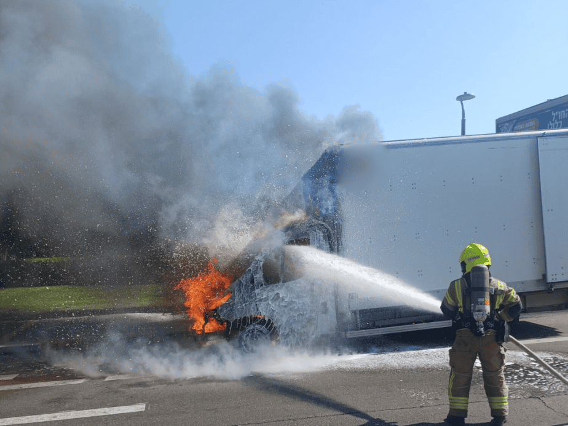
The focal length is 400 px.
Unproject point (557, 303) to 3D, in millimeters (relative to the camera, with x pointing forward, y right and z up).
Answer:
(6680, 4567, -1507)

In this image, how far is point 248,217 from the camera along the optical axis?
10719 millimetres

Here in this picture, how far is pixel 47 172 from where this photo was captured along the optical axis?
11695mm

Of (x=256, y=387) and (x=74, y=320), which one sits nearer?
(x=256, y=387)

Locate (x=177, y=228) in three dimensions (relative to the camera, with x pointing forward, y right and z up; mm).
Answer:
(15297, -4050, -610)

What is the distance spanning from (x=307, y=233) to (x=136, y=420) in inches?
132

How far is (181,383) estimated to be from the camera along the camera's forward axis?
17.1 ft

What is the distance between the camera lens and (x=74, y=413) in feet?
14.4

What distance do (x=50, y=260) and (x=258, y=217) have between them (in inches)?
370

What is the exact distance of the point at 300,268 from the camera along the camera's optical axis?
6.09 meters

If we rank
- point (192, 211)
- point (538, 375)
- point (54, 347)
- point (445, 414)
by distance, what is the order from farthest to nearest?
point (192, 211), point (54, 347), point (538, 375), point (445, 414)

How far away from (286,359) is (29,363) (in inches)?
169

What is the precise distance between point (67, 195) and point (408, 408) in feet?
41.4

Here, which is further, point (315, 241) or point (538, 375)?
point (315, 241)

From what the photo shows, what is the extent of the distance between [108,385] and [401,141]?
18.5 ft

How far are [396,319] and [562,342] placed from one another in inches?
104

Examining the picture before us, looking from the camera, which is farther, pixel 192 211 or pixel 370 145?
pixel 192 211

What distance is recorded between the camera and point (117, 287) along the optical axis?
1413 cm

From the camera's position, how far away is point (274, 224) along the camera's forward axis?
706cm

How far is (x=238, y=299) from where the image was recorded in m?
6.05

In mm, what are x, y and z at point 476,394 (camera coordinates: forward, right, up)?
(4414, 2117, -1998)

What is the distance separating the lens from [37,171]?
1169 cm

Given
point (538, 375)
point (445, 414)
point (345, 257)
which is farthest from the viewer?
point (345, 257)
